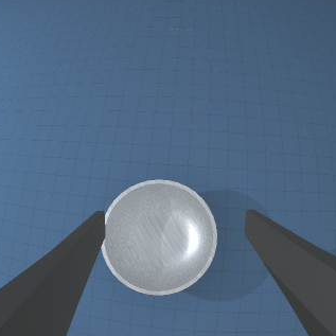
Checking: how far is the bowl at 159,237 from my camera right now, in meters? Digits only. 0.216
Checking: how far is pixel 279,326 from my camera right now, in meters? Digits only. 0.188
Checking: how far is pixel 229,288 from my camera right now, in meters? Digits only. 0.202
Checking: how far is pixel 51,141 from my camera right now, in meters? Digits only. 0.256
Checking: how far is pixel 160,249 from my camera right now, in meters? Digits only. 0.213
